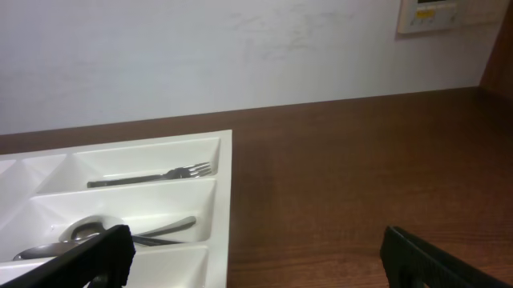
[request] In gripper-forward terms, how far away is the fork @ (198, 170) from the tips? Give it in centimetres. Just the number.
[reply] 29.4
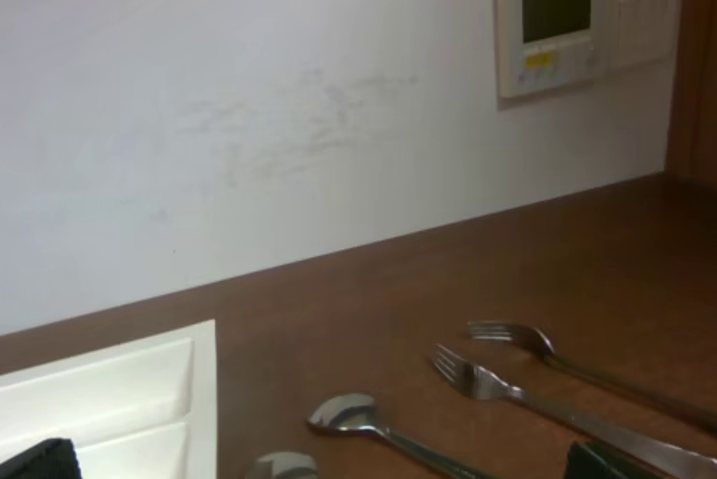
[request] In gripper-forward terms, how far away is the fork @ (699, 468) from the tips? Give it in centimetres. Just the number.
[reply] 13.7
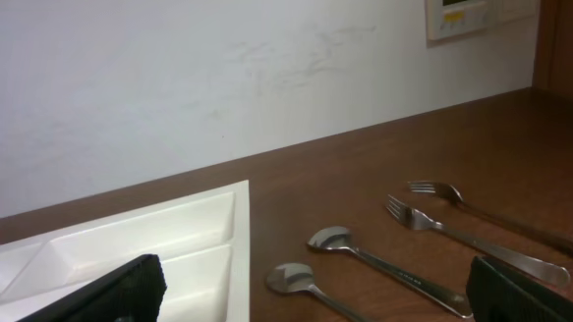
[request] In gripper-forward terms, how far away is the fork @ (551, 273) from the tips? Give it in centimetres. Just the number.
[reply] 13.7
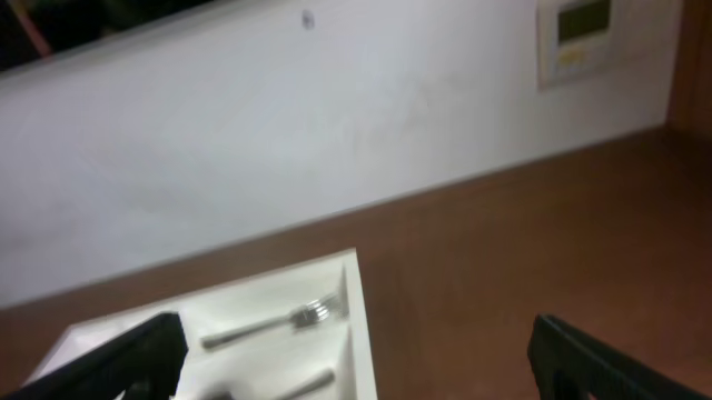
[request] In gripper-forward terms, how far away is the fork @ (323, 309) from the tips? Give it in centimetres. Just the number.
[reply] 30.6
